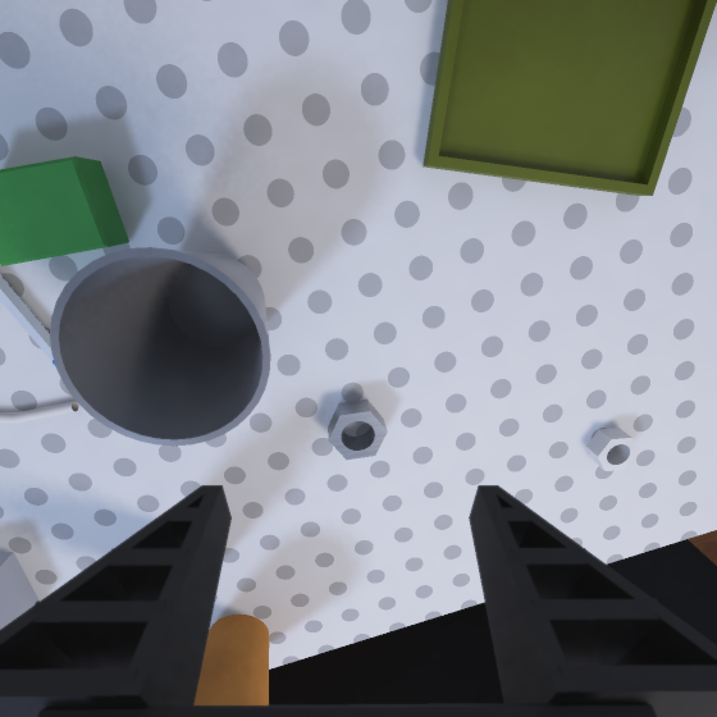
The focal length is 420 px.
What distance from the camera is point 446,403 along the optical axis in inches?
10.87

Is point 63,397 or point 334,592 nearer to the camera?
point 63,397

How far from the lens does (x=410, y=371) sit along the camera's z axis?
266 millimetres

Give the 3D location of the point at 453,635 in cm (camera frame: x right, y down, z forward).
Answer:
(12.2, 35.5, 53.7)

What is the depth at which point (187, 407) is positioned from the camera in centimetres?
19.1

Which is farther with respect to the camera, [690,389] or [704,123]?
[690,389]

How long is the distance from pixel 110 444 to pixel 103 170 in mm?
161

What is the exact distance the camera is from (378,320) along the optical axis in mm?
252

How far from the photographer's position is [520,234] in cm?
24.2

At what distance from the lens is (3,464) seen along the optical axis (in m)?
0.263

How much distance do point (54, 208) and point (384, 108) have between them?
165mm

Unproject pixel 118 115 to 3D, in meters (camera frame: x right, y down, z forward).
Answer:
(-0.117, -0.118, 0.204)

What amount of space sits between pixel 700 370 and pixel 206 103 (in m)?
0.344

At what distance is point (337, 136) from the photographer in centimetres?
21.5

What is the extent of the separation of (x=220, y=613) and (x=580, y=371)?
318mm

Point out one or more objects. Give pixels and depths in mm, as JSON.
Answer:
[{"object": "tray", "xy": [563, 88], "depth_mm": 214}, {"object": "block", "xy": [56, 210], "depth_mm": 192}, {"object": "nut", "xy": [360, 442], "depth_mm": 271}, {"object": "cup", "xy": [163, 343], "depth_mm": 220}]

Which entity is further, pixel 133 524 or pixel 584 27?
pixel 133 524

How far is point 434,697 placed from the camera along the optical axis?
0.482 meters
